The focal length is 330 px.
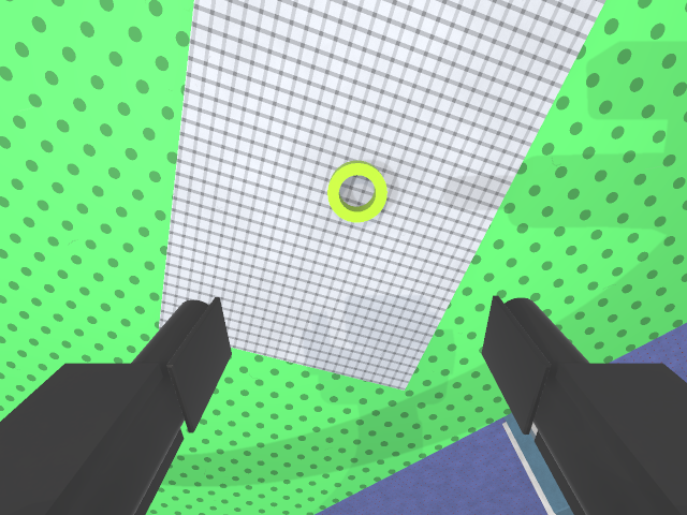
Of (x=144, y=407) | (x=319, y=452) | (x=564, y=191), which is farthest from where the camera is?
(x=319, y=452)

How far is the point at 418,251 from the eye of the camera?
12.72 inches

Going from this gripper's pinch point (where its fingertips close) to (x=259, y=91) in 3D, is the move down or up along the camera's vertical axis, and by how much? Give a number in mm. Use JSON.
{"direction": "up", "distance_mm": 159}

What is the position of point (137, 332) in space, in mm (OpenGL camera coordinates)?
(-231, -84, -367)

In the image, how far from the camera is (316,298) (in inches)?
13.60

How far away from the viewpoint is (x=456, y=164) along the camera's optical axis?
29.0cm

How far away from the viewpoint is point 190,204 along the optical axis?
1.003ft

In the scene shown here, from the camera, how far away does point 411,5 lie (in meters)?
0.244

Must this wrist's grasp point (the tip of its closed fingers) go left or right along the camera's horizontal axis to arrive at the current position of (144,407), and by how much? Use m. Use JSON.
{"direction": "left", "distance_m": 0.047}

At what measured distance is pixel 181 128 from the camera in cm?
27.9

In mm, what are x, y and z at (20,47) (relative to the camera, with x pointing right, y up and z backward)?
(-255, 166, -259)

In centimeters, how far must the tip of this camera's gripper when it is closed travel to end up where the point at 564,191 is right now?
28.9

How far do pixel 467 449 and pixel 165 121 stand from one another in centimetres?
203.4

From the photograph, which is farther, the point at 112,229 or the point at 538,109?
the point at 112,229

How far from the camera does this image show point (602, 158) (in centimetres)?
28.9

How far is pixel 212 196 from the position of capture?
0.994 ft

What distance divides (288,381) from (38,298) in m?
0.284

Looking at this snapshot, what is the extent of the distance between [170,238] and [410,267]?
239 millimetres

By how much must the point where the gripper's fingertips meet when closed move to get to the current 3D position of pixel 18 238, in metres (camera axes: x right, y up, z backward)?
(-0.325, 0.042, -0.213)

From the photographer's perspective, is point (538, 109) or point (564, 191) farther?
point (564, 191)

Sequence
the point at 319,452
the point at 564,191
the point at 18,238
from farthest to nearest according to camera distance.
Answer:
the point at 319,452 > the point at 18,238 > the point at 564,191

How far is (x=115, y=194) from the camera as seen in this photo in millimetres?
305

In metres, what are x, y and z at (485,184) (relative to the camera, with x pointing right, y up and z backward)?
(0.129, 0.067, -0.296)

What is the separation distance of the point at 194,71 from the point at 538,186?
12.26 inches

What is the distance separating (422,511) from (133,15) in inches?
98.86

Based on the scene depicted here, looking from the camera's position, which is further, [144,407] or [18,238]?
[18,238]

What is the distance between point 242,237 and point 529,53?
0.289 metres
